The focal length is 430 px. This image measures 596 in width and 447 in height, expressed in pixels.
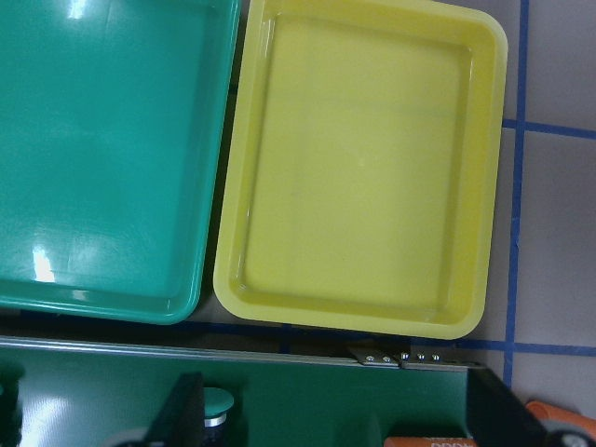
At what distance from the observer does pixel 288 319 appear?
400 mm

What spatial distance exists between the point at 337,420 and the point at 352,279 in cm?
13.3

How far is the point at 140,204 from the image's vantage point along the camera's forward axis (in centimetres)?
41.6

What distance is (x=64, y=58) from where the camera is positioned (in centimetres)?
41.4

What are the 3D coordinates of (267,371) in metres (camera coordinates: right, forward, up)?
(-0.027, 0.359, -0.122)

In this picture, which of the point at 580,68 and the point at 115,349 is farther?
the point at 580,68

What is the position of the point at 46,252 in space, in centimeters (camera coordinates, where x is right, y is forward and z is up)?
(-23.7, 40.4, -2.7)

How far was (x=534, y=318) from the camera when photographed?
1.505 ft

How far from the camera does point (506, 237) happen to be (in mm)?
459

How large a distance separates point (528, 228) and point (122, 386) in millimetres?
423

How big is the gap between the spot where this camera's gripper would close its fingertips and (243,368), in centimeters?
21.4

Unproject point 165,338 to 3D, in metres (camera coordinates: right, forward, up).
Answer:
(-0.127, 0.410, -0.109)

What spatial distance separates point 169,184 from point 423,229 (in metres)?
0.260

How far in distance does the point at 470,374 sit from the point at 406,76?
14.87 inches

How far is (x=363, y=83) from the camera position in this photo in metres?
0.449

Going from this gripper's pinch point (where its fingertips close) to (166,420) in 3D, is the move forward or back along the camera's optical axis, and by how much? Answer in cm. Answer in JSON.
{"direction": "back", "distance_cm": 4.5}

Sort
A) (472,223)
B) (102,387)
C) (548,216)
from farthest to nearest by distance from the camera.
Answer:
(548,216), (472,223), (102,387)

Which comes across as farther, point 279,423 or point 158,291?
point 158,291

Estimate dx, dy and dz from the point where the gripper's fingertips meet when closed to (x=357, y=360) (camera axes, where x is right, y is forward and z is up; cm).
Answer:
(3.8, 21.8, -6.2)

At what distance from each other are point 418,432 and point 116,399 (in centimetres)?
25.2

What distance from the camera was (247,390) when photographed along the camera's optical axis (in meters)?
0.356

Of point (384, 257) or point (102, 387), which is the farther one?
point (384, 257)

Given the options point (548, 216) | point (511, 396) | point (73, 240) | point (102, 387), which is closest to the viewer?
point (511, 396)

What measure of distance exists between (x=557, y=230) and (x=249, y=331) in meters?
0.345

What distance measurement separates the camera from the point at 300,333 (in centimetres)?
42.9

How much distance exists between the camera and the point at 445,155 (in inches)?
17.91

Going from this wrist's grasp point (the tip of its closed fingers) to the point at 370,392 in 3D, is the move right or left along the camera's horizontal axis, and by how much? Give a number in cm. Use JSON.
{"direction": "right", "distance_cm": 4.8}
